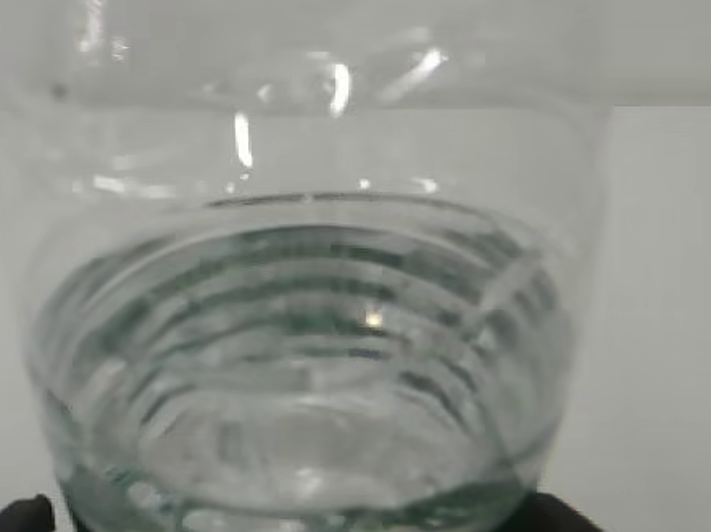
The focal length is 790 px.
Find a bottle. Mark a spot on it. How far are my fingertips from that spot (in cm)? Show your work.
Where the fingertips would meet: at (274, 524), depth ≈ 12.1 cm
Bottle: at (299, 224), depth ≈ 28.4 cm
Ahead = object depth - fingertip depth = 28.4 - 12.1 = 16.3 cm
Right of the fingertips ≈ 0.7 cm
Down from the fingertips ≈ -7.3 cm
Straight-line distance = sqrt(ahead^2 + right^2 + down^2) = sqrt(16.3^2 + 0.7^2 + (-7.3)^2) = 17.9 cm
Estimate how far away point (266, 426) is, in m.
0.201
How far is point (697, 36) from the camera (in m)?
0.354
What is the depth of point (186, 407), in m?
0.208
